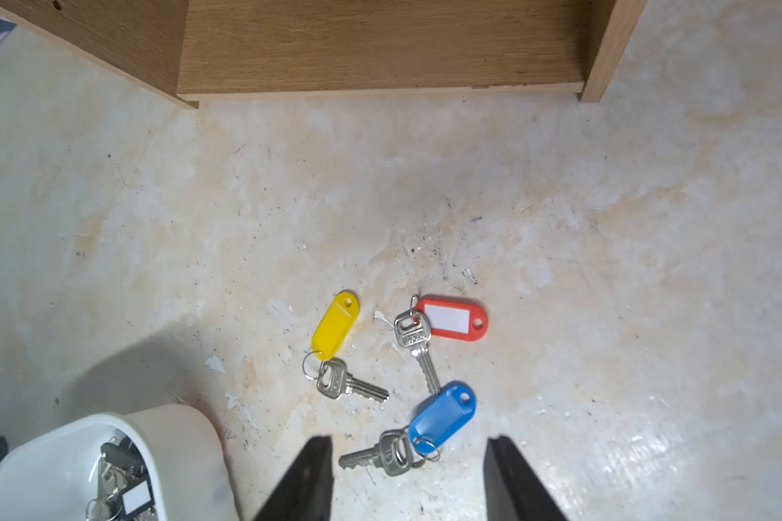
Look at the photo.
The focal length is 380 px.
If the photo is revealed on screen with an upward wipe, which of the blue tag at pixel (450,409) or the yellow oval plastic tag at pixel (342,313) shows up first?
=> the blue tag
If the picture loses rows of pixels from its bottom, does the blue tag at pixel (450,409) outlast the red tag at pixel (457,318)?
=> no
